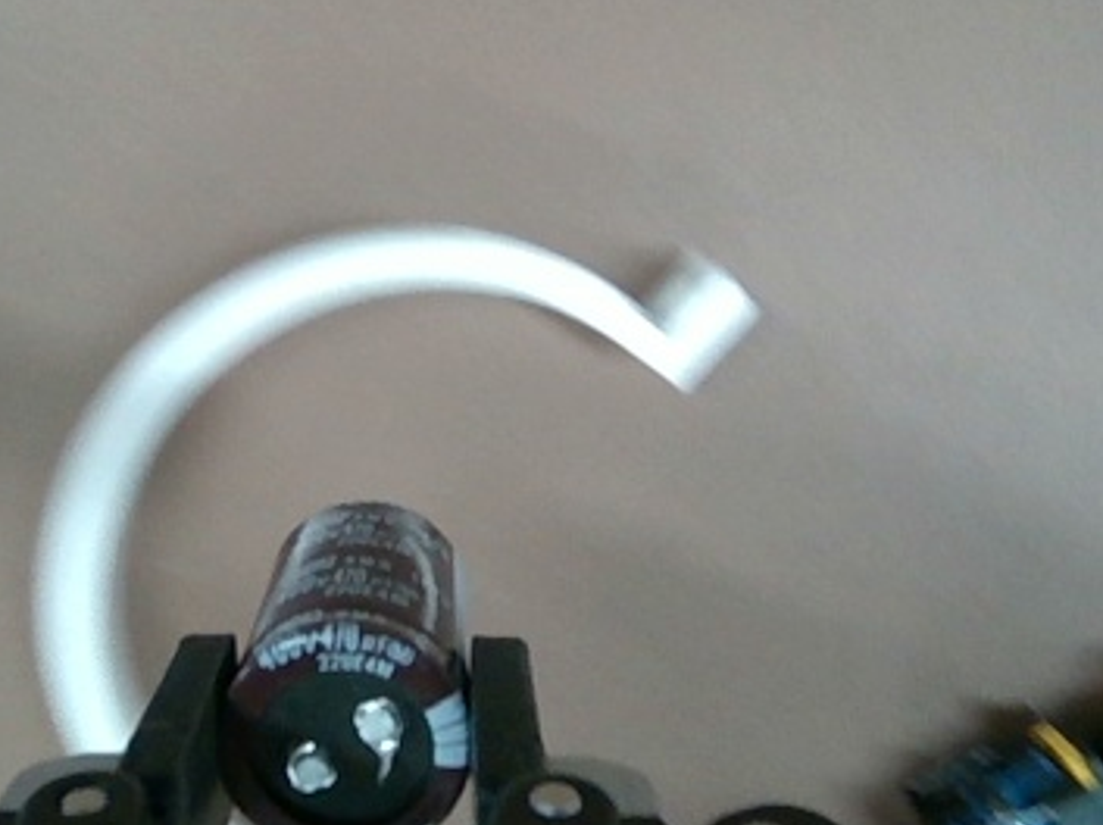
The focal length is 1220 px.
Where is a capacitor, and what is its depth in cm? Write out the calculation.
Pixel: (354, 645)
Edge pixels: (229, 681), (467, 681)
Size in the image = 467 − 229 = 238 px
Real size ≈ 2.7 cm
Depth = focal length × real size ÷ size in the image = 1220 × 2.7 ÷ 238 = 13.8 cm
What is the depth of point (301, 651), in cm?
13.6
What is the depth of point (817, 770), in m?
0.29
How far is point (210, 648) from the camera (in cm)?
15.9
